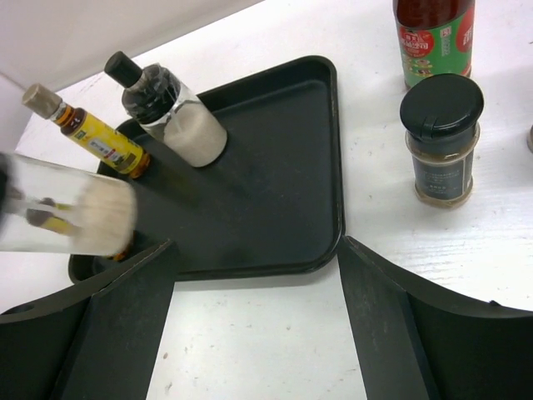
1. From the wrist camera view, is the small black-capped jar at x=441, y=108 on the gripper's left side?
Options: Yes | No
No
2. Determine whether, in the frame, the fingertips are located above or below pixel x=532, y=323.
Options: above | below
above
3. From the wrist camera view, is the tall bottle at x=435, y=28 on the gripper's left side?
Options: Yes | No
No
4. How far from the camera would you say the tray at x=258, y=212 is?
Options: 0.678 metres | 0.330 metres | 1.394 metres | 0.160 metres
0.330 metres
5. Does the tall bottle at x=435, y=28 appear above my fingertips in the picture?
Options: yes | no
yes
